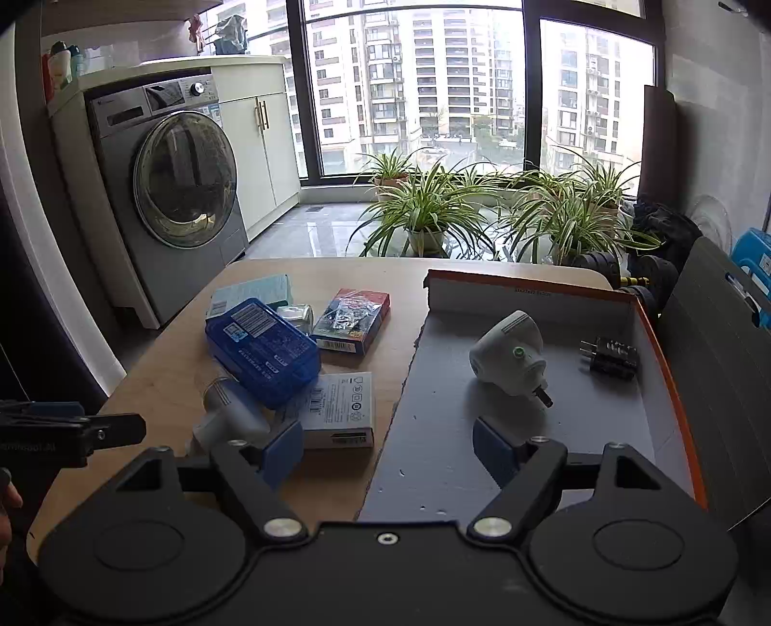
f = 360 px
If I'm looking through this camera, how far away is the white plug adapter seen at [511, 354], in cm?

26.5 cm

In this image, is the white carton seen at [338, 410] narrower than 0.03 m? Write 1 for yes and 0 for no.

0

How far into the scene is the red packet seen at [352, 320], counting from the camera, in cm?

35.8 cm

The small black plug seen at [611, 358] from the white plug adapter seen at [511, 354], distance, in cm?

10.7 cm

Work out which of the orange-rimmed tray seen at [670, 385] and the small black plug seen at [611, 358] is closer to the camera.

The orange-rimmed tray

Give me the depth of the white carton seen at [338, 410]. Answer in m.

0.260 m

